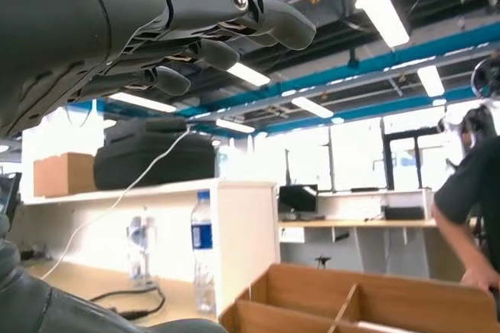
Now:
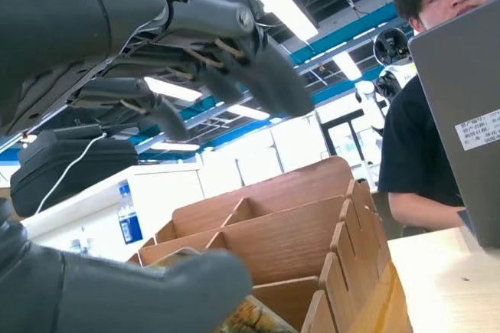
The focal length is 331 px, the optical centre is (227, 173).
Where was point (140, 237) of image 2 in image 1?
[210, 246]
